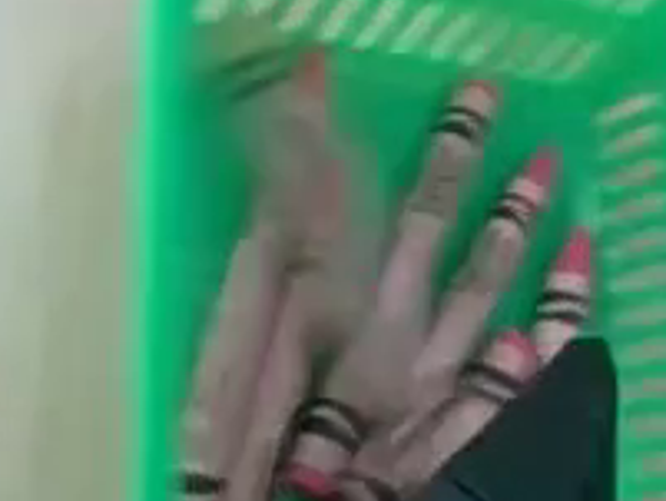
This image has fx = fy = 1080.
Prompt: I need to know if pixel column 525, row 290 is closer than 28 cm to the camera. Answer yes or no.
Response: yes

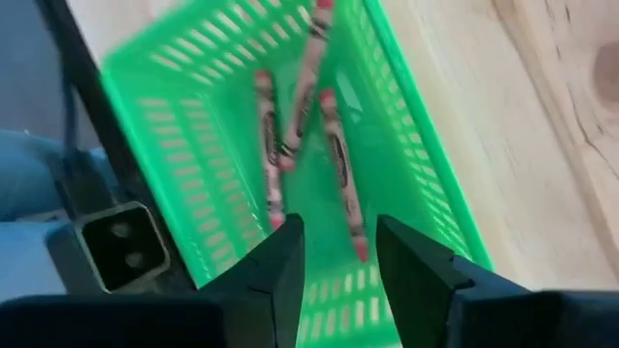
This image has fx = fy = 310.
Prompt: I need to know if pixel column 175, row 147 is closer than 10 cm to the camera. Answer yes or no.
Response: no

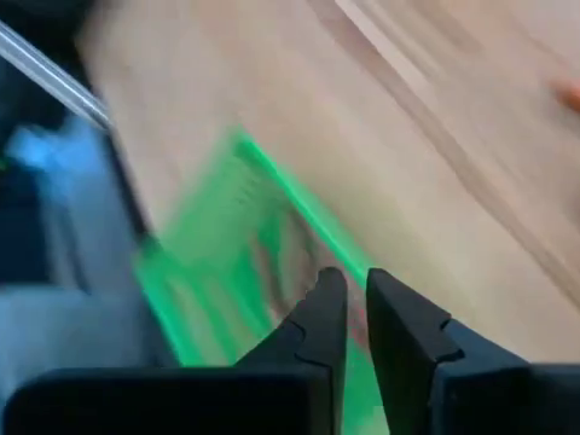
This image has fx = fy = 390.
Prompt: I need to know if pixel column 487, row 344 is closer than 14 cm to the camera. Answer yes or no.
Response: yes

